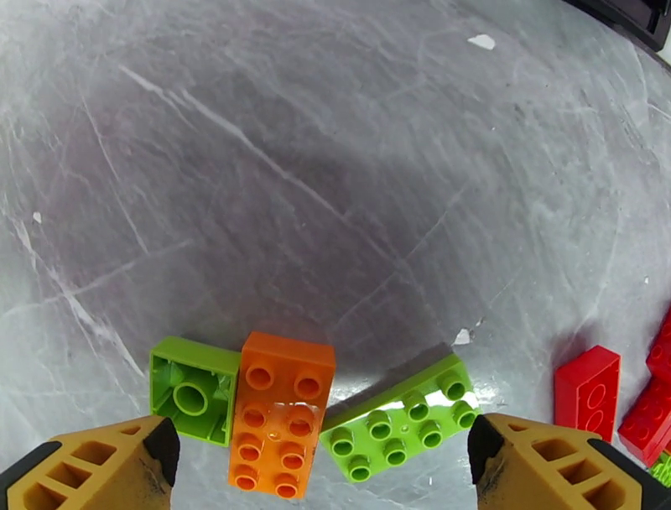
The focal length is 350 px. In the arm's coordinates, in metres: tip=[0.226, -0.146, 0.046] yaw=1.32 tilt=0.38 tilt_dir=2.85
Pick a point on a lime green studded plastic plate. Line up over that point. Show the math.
Lime green studded plastic plate: at (393, 424)
Going straight down, the gripper lands at: (330, 402)
Error right in the picture ~ 0.025 m
Error up in the picture ~ -0.017 m
Picture right, in the arm's axes = (cos(yaw), sin(yaw)) = (cos(1.32), sin(1.32)) = (0.248, 0.969)
Picture up, in the arm's axes = (-sin(yaw), cos(yaw)) = (-0.969, 0.248)
Move = error right * picture right + error up * picture up = 0.025 * (0.248, 0.969) + (-0.017) * (-0.969, 0.248) = (0.023, 0.020) m
Goal = tip + move = (0.226, -0.146) + (0.023, 0.020) = (0.249, -0.126) m
Length of the move = sqrt(0.023**2 + 0.020**2) = 0.030 m
Lined up to begin with (within 0.02 m)? 0.030 >= 0.02, so no
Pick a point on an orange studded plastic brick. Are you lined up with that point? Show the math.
Orange studded plastic brick: at (281, 411)
Going straight down, the gripper lands at: (330, 402)
Error right in the picture ~ -0.017 m
Error up in the picture ~ -0.004 m
Picture right, in the arm's axes = (cos(yaw), sin(yaw)) = (cos(1.32), sin(1.32)) = (0.248, 0.969)
Picture up, in the arm's axes = (-sin(yaw), cos(yaw)) = (-0.969, 0.248)
Move = error right * picture right + error up * picture up = -0.017 * (0.248, 0.969) + (-0.004) * (-0.969, 0.248) = (0.000, -0.017) m
Goal = tip + move = (0.226, -0.146) + (0.000, -0.017) = (0.226, -0.163) m
Length of the move = sqrt(0.000**2 + (-0.017)**2) = 0.017 m
Lined up (within 0.02 m)? 0.017 < 0.02, so yes
